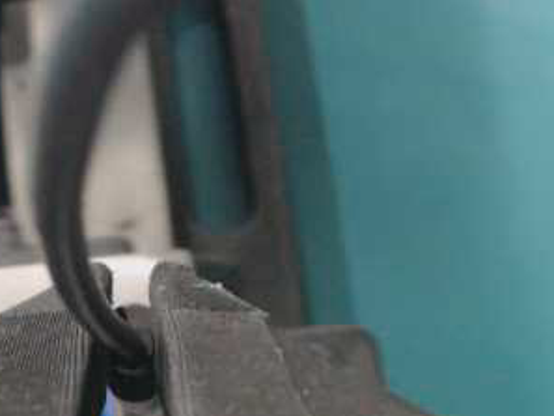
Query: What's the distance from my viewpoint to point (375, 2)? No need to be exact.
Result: 33 centimetres
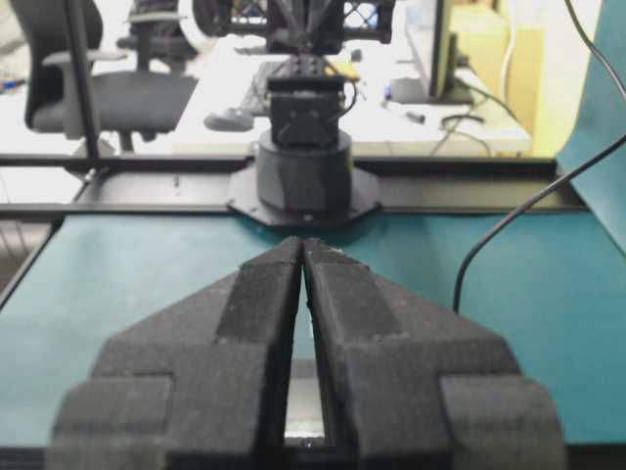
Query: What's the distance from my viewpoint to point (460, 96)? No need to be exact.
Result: 128 centimetres
